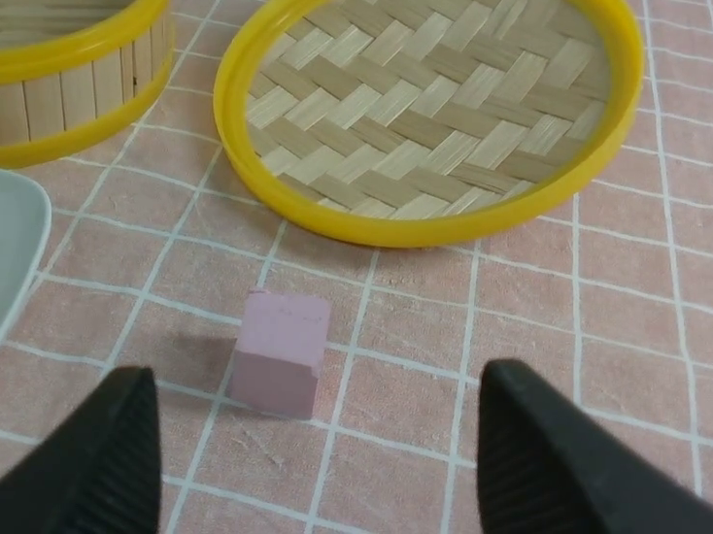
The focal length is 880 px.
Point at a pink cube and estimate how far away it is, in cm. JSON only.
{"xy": [282, 341], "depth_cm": 34.2}
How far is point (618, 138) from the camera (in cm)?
40.9
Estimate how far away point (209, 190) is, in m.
0.454
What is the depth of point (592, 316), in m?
0.411
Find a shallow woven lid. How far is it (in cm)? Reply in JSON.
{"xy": [428, 90], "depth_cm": 49.2}
